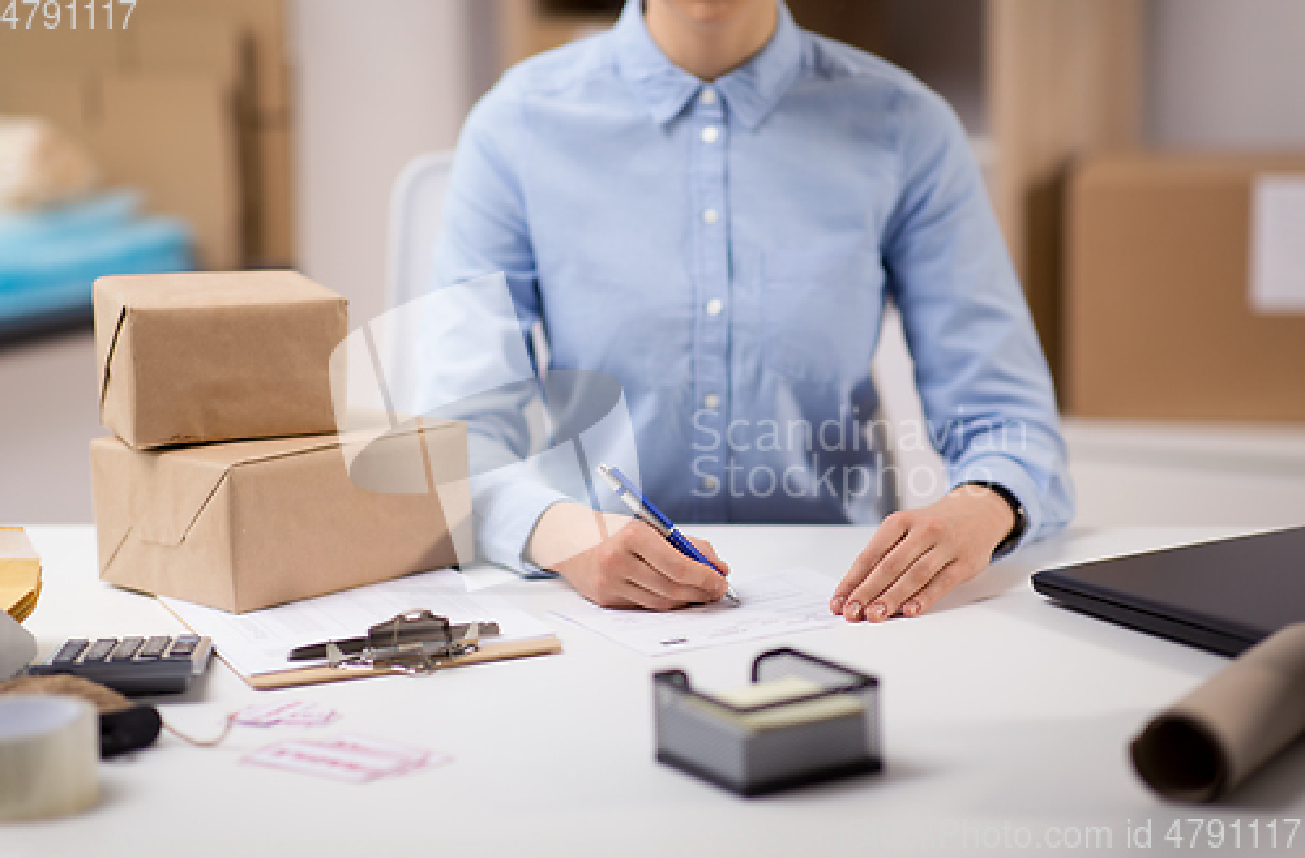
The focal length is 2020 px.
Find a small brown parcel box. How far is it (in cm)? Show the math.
Location: (283, 515)
Endpoints: (97, 530), (468, 499)
Size in pixels = sqrt((468 - 97)^2 + (530 - 499)^2) = 372 px
Real size: about 26.1 cm
Distance from the camera = focal length * real size / size in pixels = 2020 * 26.1 / 372 = 141.7 cm
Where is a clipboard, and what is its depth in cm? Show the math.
Location: (369, 650)
Endpoints: (191, 629), (552, 629)
Size in pixels = 552 - 191 = 361 px
Real size: about 23.1 cm
Distance from the camera = focal length * real size / size in pixels = 2020 * 23.1 / 361 = 129.3 cm
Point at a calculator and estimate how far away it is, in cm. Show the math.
Location: (134, 661)
Endpoints: (27, 668), (210, 658)
Size in pixels = sqrt((210 - 27)^2 + (668 - 658)^2) = 183 px
Real size: about 11.1 cm
Distance from the camera = focal length * real size / size in pixels = 2020 * 11.1 / 183 = 122.5 cm
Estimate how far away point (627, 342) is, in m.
1.78
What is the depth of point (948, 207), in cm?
177.6
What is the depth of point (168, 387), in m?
1.40
